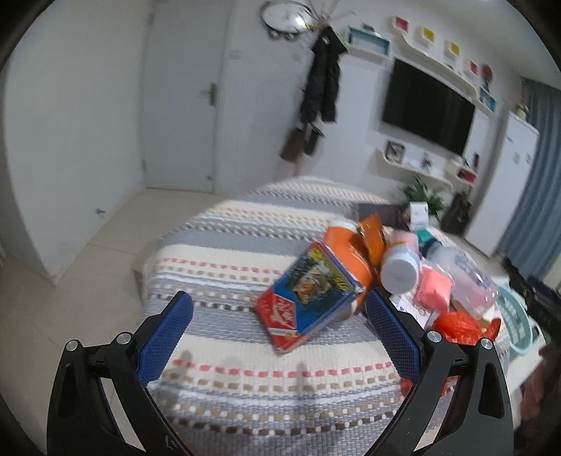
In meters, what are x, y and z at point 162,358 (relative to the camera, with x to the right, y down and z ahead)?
(-0.049, 0.052, 0.068)

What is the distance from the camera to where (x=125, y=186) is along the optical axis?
1648 millimetres

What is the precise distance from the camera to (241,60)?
1.309 m

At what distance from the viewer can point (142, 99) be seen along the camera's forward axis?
143.9 centimetres

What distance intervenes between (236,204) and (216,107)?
1.599 metres

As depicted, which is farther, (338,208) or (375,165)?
(375,165)

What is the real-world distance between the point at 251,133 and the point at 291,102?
42.3cm

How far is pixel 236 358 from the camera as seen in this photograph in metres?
0.174

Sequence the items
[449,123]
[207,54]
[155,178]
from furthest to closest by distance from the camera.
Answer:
[155,178] > [449,123] > [207,54]

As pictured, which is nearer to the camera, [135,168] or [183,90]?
[183,90]

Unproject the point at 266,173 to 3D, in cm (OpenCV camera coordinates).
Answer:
(-13.5, -52.8, 189.3)

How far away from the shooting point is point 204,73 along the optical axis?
4.464 ft

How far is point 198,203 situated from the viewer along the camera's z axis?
1850 mm

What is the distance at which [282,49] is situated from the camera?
125.0 cm

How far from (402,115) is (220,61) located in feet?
5.241

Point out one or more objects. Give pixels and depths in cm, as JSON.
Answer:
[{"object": "blue-red packet", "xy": [309, 298], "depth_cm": 17.4}]

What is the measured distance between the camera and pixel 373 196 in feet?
1.723

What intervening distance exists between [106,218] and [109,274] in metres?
0.676
